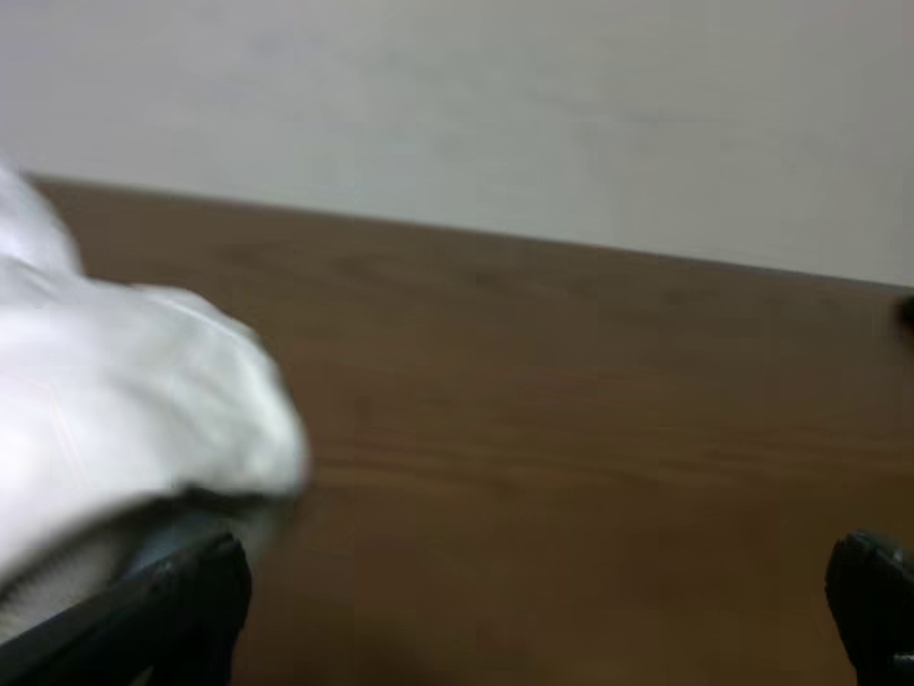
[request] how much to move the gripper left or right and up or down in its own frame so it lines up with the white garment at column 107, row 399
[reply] Left: 5.3 inches, then down: 1.1 inches
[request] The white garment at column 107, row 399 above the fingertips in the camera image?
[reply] Yes
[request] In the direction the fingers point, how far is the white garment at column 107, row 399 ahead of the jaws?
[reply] 3.6 inches
